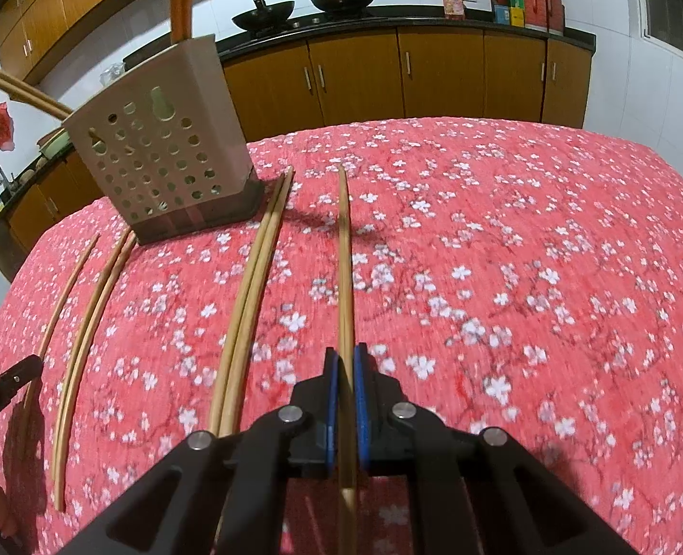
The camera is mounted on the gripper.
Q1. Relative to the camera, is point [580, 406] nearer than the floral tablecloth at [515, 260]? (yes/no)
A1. yes

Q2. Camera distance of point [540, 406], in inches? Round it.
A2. 4

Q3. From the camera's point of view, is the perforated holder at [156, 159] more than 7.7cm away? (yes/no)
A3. yes

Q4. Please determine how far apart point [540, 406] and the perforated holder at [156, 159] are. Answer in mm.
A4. 272

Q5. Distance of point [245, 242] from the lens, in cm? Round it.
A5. 20

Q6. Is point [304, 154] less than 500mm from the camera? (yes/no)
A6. yes

